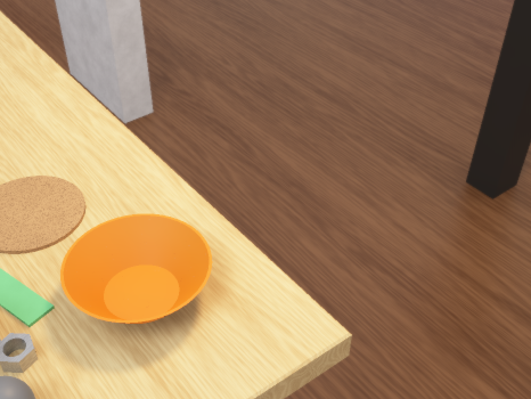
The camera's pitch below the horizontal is 40°.
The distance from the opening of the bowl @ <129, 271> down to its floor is 33 millimeters.
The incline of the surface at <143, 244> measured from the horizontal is 51°.
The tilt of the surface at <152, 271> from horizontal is 1°.
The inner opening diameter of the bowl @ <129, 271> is 113 millimeters.
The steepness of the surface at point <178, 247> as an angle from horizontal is 51°.
